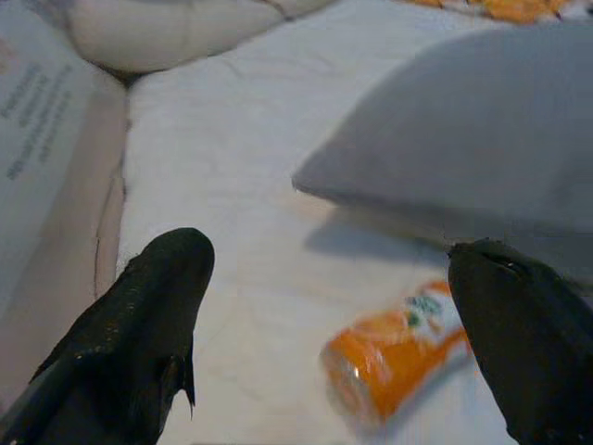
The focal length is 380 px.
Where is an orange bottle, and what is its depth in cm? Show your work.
Position in the image: (394, 356)
Edges: (376, 313), (417, 389)
Size in pixels = √((417 - 376)² + (389 - 313)²) = 86 px
Real size ≈ 4.9 cm
Distance from the camera = focal length × real size / size in pixels = 380 × 4.9 / 86 = 21.7 cm
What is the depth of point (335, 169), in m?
0.305
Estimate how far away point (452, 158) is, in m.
0.258
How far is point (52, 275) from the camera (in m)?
0.381
